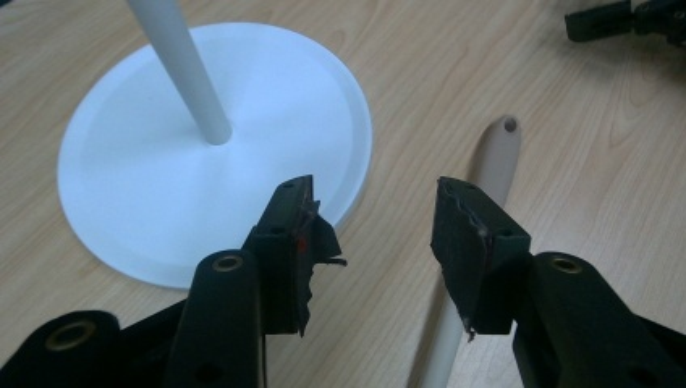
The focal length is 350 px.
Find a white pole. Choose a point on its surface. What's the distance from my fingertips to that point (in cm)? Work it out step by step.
Where the fingertips would meet: pixel (374, 200), depth ≈ 11.2 cm
White pole: pixel (191, 75), depth ≈ 18.5 cm
Ahead = object depth - fingertip depth = 18.5 - 11.2 = 7.3 cm
Right of the fingertips ≈ -9.0 cm
Down from the fingertips ≈ -6.5 cm
Distance = √(ahead² + right² + down²) = √(7.3² + (-9.0)² + (-6.5)²) = 13.3 cm
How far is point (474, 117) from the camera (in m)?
0.258
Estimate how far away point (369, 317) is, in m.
0.203
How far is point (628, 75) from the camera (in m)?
0.275
